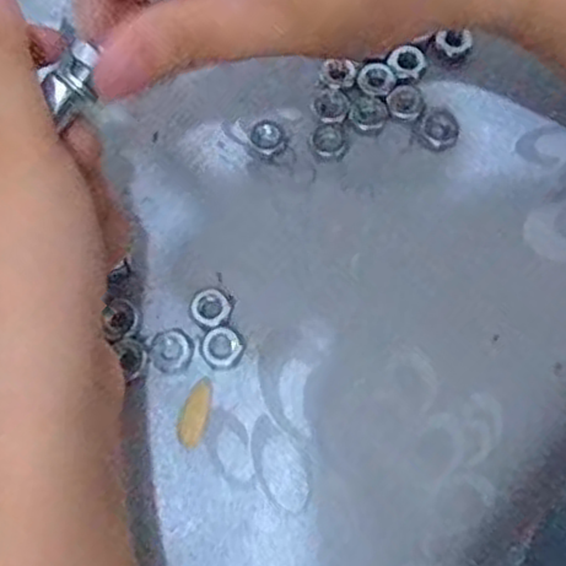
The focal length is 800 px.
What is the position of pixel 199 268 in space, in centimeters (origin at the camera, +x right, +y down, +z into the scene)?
(-2.8, -0.5, 27.1)

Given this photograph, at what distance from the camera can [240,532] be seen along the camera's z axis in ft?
0.807

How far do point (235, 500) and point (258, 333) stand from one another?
0.053 meters

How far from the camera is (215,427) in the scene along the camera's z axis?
0.838ft

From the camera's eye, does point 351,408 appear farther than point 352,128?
No

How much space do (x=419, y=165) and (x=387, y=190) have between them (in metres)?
0.015

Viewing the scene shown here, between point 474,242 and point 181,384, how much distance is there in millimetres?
109

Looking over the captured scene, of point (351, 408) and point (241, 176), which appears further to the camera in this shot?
point (241, 176)

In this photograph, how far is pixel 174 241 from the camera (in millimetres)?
275

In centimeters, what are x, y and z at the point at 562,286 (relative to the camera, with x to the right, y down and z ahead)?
(9.3, 0.1, 26.6)

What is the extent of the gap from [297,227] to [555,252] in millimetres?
87

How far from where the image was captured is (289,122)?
285 millimetres

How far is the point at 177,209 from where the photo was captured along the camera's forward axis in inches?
10.95

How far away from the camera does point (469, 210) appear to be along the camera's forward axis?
273 millimetres

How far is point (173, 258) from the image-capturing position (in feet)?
0.896

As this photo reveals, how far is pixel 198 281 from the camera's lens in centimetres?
27.0

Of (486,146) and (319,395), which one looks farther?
(486,146)

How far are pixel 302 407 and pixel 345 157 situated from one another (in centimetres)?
8.8

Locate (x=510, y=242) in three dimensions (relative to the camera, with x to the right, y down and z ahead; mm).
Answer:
(76, -14, 269)

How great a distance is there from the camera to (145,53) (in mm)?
195

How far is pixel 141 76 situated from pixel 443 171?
0.123m
